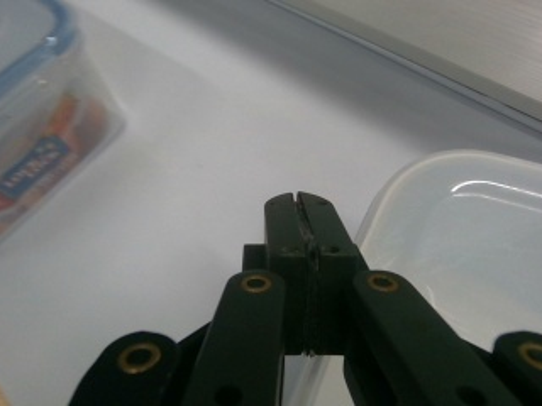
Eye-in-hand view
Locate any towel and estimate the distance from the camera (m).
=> I can't find the towel in this picture.
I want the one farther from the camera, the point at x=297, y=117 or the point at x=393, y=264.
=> The point at x=297, y=117
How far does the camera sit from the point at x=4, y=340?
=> Approx. 0.161m
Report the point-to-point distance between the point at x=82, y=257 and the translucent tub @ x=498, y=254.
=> Approx. 0.190m
